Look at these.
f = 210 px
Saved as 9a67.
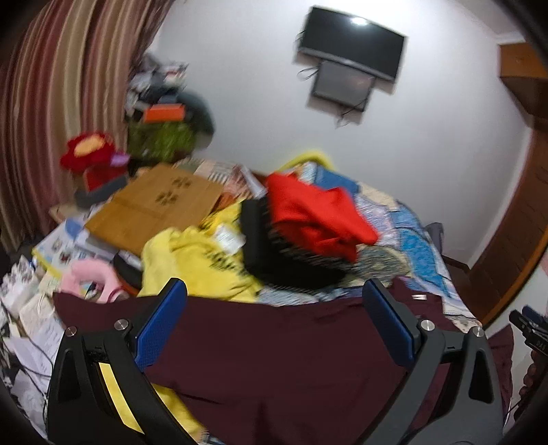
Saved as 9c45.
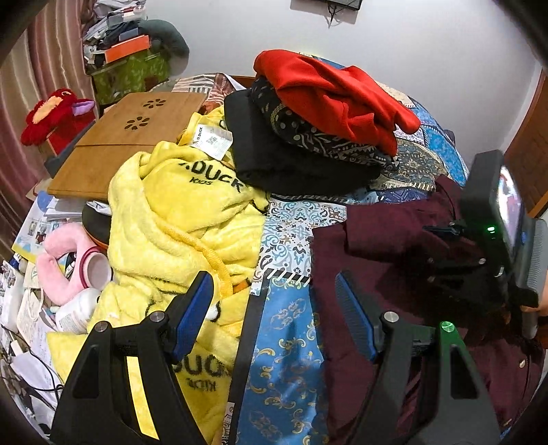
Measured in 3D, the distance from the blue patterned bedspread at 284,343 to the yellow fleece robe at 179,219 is 17.7 cm.
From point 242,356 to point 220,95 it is 88.4 cm.
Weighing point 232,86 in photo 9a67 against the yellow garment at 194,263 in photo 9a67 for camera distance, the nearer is the yellow garment at 194,263 in photo 9a67.
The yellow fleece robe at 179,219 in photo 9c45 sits 22.2 cm from the camera.
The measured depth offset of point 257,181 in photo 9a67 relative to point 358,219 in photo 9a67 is 62.2 cm.
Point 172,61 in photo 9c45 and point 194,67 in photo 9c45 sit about 20.9 cm from each other.
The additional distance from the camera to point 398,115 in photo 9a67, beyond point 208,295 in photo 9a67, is 90.2 cm.
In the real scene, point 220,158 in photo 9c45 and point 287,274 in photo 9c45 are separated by 18.1 cm, point to point.
